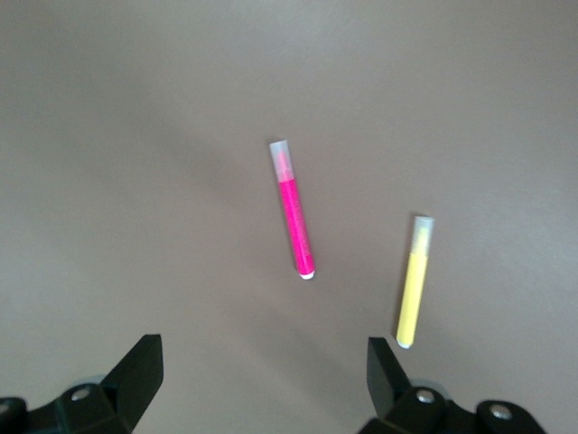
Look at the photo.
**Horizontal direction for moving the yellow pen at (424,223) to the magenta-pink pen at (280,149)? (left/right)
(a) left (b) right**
(a)

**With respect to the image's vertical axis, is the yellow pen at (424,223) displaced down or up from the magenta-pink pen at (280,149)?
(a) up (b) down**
(b)

